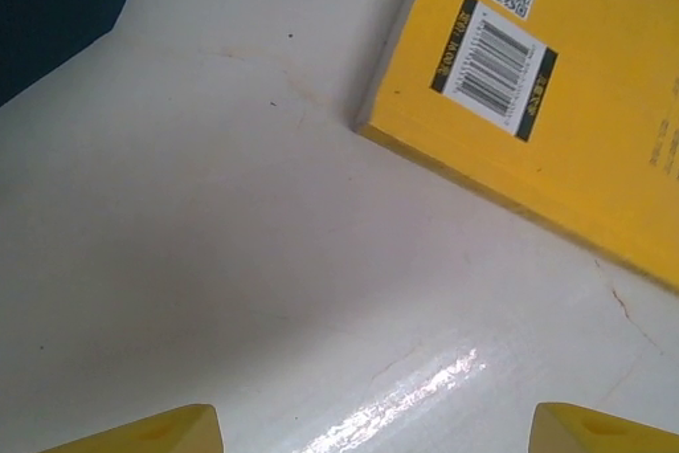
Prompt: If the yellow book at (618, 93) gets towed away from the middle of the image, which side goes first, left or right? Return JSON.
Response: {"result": "right"}

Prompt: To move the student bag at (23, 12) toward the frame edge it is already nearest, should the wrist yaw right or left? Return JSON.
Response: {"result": "right"}

